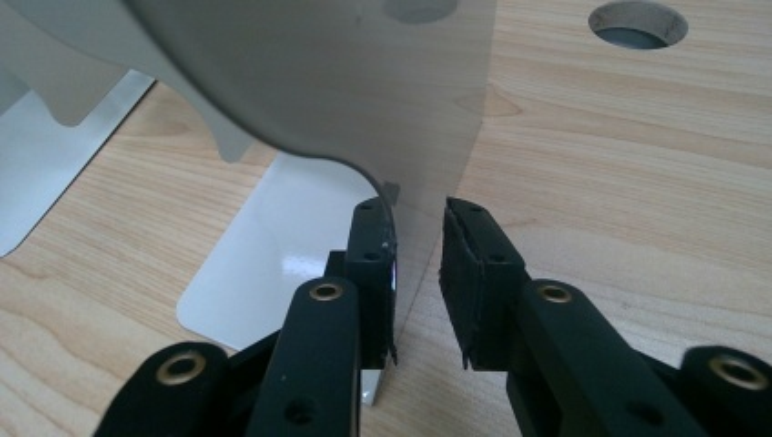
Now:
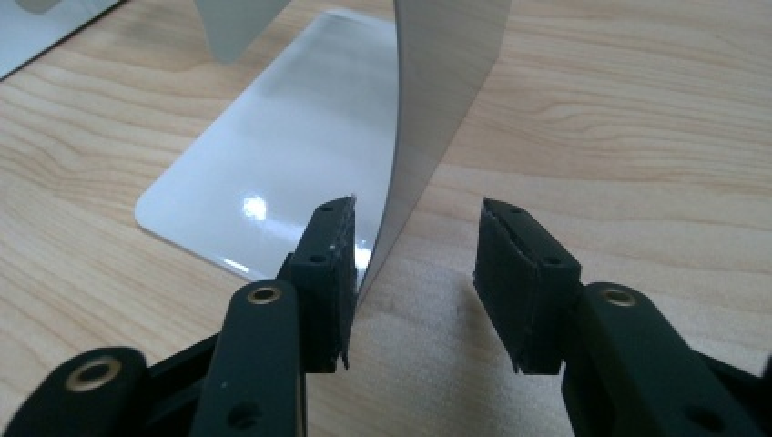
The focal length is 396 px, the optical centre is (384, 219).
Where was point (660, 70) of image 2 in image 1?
out of view
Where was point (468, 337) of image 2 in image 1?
out of view
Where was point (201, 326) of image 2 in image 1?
out of view
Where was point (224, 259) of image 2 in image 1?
out of view
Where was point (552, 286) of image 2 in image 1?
on the gripper
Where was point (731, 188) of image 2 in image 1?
out of view
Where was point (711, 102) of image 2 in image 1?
out of view
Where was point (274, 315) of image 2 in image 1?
on the gripper
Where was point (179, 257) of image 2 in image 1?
out of view
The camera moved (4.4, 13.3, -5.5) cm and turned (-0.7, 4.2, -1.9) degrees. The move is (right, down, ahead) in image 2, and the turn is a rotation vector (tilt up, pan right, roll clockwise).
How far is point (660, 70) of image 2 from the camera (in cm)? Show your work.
Match in image 1: out of view, so can't triangulate
Estimated depth: about 16.6 cm
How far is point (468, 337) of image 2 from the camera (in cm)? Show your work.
Match in image 1: out of view, so can't triangulate
Estimated depth: about 10.8 cm
